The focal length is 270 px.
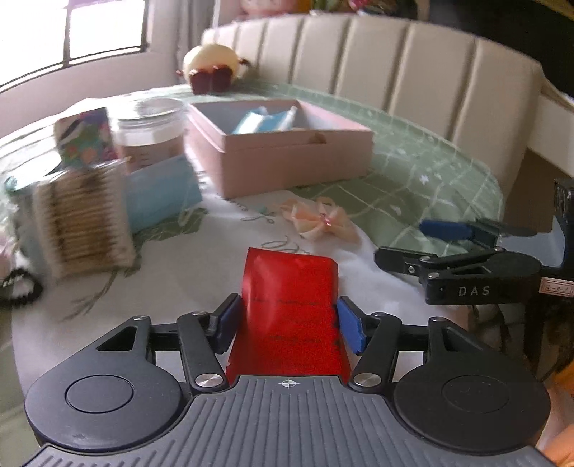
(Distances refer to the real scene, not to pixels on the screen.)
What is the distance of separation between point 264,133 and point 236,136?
0.092ft

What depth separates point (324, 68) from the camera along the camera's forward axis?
709 mm

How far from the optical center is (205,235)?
0.675ft

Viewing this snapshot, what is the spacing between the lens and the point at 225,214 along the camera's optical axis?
0.231m

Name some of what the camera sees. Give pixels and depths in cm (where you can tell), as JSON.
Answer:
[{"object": "red packet", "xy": [291, 309], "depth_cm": 13.7}, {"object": "cushioned bench", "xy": [413, 75], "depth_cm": 53.9}, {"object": "clear-lidded jar", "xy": [151, 133]}, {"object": "colourful carton", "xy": [86, 138], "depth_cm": 16.1}, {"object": "pink bow", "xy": [318, 219], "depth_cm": 22.5}, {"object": "pink box", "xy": [287, 155], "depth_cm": 26.8}]

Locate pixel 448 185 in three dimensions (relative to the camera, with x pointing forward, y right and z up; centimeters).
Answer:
(29.9, 20.7, 6.6)

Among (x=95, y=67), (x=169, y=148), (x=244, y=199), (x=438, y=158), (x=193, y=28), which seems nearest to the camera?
(x=169, y=148)

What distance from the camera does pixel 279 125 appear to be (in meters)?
0.270

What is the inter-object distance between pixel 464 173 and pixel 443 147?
0.459 ft

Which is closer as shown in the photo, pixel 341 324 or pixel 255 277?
pixel 341 324

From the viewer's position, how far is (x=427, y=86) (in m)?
0.523

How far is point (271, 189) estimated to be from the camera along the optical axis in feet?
0.916

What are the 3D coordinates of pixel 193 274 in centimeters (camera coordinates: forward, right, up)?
(17.3, -6.4, -2.6)

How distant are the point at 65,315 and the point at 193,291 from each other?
0.309 ft

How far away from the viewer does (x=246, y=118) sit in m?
0.295

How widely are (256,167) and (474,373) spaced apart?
245 mm

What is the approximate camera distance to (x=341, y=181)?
0.322 metres

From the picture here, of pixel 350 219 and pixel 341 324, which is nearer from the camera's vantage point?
pixel 341 324
